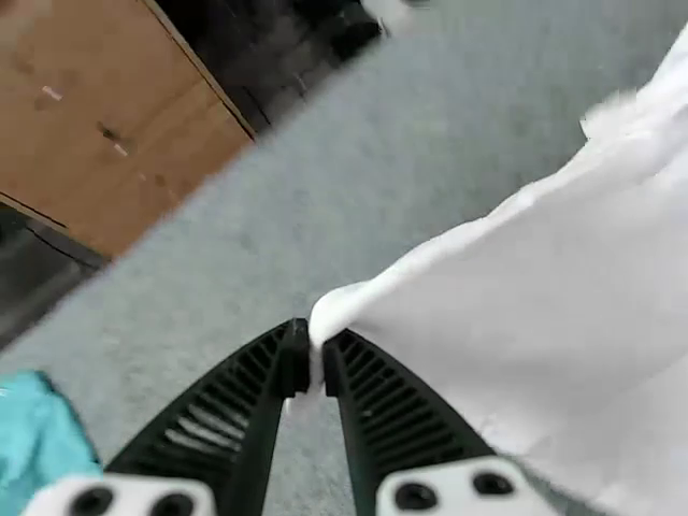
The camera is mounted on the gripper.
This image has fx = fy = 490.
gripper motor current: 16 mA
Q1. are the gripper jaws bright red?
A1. No, the jaws are black.

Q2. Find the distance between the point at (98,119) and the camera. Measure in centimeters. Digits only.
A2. 97.3

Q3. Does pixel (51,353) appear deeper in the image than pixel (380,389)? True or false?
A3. true

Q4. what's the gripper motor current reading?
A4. The gripper motor current reads 16 mA.

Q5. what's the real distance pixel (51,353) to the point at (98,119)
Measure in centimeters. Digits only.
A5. 64.5

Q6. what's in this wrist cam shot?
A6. A black two-jaw gripper is pinching the edge of a white cloth over a grey surface, with a teal item at lower left and a brown wooden-looking object at upper left.

